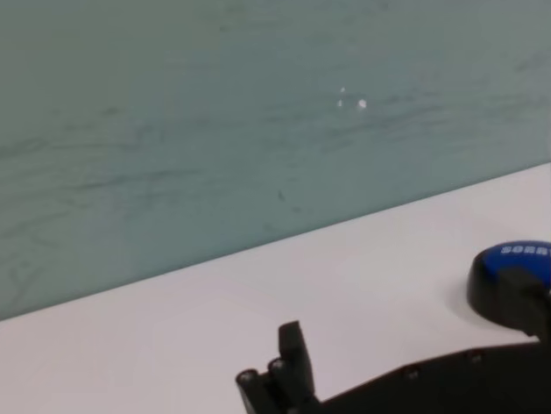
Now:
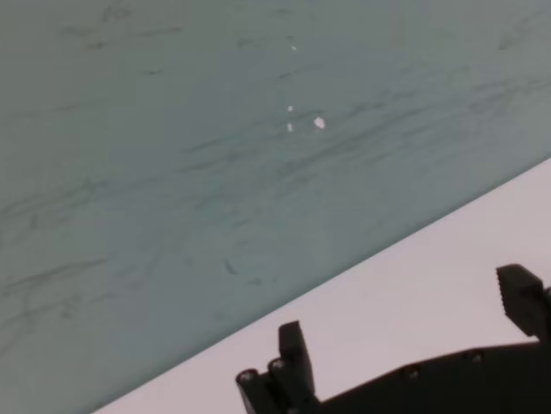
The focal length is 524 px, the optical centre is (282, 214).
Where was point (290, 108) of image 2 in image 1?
[342, 89]
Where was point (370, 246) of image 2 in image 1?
[384, 204]
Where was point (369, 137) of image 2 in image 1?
[397, 121]
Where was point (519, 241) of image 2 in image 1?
[493, 215]
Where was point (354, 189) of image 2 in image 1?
[379, 157]
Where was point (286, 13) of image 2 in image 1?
[351, 22]
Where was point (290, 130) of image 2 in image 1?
[340, 105]
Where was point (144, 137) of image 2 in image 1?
[240, 93]
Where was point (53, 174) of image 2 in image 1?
[180, 107]
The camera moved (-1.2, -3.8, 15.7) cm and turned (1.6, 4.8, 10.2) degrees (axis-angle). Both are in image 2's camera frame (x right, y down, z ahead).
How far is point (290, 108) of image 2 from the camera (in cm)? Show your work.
Same point in image 1: (342, 89)
Lens distortion: small
With the camera's turn undone = (342, 89) rotated by (-1.6, -4.8, -10.2) degrees = (276, 100)
Shift in x = 276 - 290 = -14 px
Pixels from centre = 276 - 282 = -6 px
Depth = (focal length * move right - pixels from centre * move ahead) / shift = (524 * (-1.2) - (-6) * 15.7) / (-14) = (-628.8 - (-94.2)) / (-14) = -534.6 / (-14) = 38.2 cm
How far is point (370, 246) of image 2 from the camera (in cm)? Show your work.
Same point in image 1: (384, 204)
Lens distortion: small
With the camera's turn undone = (384, 204) rotated by (-1.6, -4.8, -10.2) degrees = (337, 205)
Shift in y = 205 - 246 = -41 px
Pixels from centre = 205 - 214 = -9 px
Depth = (focal length * move down - pixels from centre * move ahead) / shift = (524 * (-3.8) - (-9) * 15.7) / (-41) = (-1991.2 - (-141.3)) / (-41) = -1849.9 / (-41) = 45.1 cm
